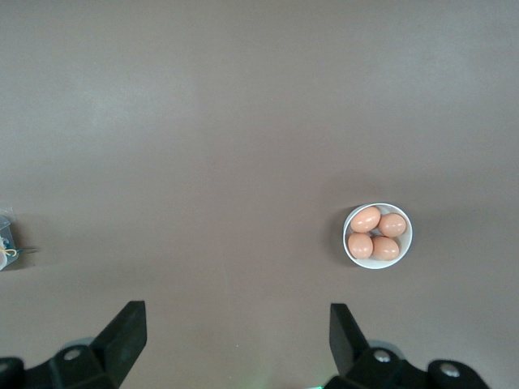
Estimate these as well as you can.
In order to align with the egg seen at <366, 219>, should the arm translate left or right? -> Right.
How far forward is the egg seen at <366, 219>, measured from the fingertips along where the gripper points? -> 14.3 in.
